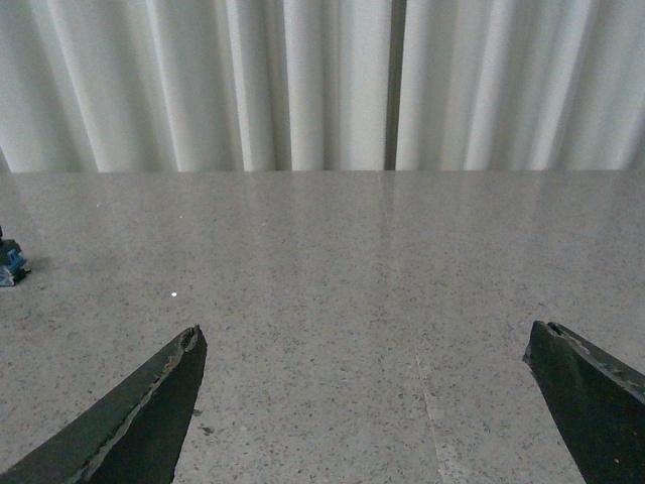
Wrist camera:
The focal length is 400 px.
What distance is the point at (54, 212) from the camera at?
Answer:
55.4 cm
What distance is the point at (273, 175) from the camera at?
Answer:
66.6 cm
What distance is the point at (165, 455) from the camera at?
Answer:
8.0 cm
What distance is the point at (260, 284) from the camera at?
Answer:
40.2 cm
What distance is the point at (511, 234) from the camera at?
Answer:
48.8 cm
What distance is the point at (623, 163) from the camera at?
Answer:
68.8 cm
